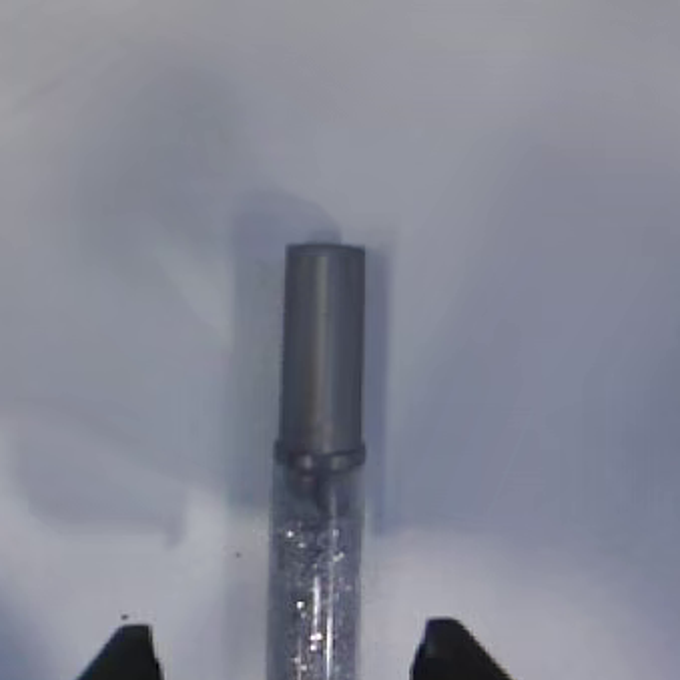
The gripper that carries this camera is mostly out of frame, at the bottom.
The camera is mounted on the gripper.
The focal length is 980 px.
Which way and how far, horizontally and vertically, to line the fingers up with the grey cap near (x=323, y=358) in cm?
0.7 centimetres to the right, 2.6 centimetres up

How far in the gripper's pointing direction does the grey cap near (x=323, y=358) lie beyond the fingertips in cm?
3.4 centimetres

